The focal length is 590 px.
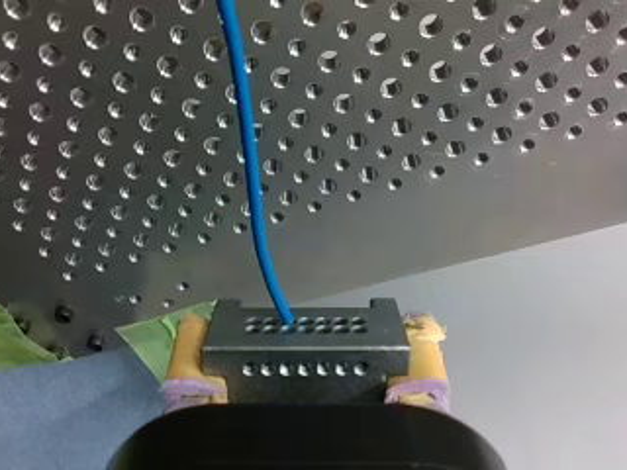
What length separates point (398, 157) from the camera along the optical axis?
0.887ft

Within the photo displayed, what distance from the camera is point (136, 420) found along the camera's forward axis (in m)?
0.442

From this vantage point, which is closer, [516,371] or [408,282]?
[408,282]

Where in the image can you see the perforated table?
(490, 118)

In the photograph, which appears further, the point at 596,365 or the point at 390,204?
the point at 596,365

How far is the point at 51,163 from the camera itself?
26.4 centimetres

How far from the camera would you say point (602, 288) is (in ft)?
1.168

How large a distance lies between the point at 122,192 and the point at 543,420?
374 mm

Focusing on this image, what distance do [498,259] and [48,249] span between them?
243 mm

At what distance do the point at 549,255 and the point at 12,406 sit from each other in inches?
15.03

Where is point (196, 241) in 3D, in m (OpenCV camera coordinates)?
(-0.060, 0.004, 0.302)

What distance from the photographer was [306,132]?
0.259 metres

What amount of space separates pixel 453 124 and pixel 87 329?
0.240 m

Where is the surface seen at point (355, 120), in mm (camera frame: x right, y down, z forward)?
(18, -49, 255)

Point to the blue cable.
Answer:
[249,167]

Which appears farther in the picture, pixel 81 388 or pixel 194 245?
pixel 81 388

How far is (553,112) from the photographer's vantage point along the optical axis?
0.258 meters

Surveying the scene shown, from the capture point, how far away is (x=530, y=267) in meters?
0.338

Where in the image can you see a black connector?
(304, 367)

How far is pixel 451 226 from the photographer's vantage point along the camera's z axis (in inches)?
11.90
